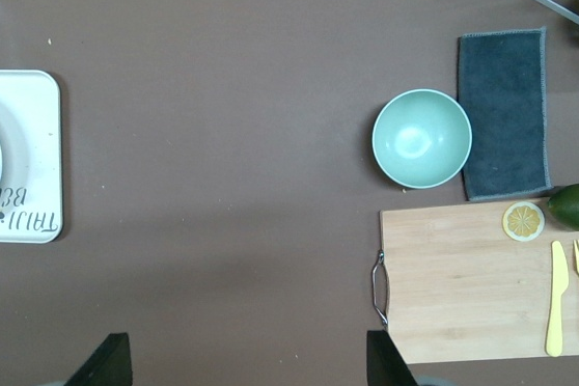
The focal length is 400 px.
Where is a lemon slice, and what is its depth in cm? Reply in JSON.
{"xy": [524, 221], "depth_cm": 58.0}
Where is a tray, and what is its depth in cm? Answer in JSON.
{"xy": [19, 101], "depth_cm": 61.6}
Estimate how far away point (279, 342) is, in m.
0.622
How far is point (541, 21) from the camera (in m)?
0.571
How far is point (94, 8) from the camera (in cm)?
60.1
